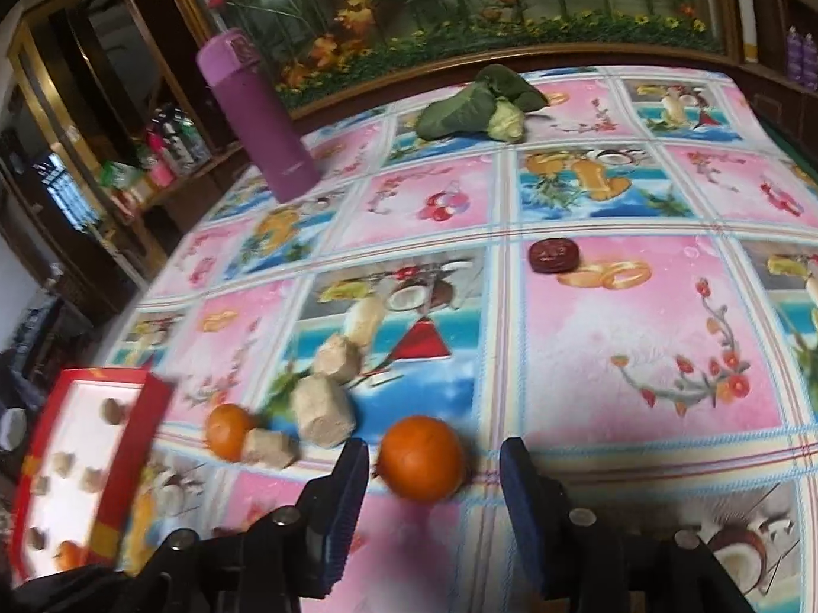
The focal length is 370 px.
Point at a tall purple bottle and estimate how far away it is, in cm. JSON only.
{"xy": [293, 174], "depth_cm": 35.5}
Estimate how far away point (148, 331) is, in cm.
31.3
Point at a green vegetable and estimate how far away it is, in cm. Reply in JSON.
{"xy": [510, 86], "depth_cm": 27.5}
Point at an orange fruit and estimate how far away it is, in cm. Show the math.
Pixel: (421, 460)
Edges: (379, 450), (465, 467)
Size in the image = √((465 - 379)² + (467 - 450)²) = 88 px
True size ≈ 3.0 cm
Distance from the camera = focal length × true size / size in the image = 370 × 3.0 / 88 = 12.6 cm
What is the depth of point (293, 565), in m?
0.067
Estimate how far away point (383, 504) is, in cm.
14.1
